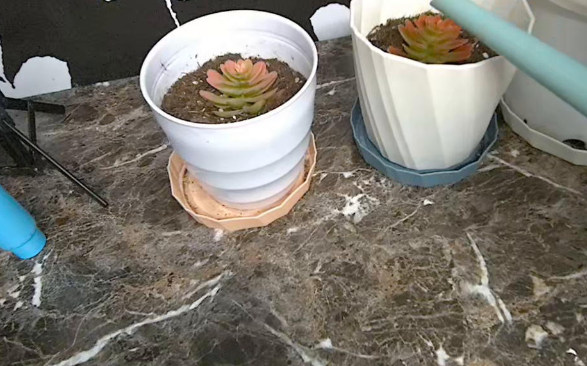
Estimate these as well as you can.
pixel x=563, y=141 depth from viewpoint (centimeters): 37.5
farther from viewpoint pixel x=113, y=155 vs pixel x=375, y=29: pixel x=113, y=155
est. distance pixel x=152, y=167 to pixel x=375, y=29 (centimeters): 24.7
pixel x=152, y=167 or pixel x=430, y=79 farther away: pixel x=152, y=167
sensor-to-pixel x=195, y=201 distance (centimeters): 38.6
range to pixel x=268, y=240 (centimeters): 36.4
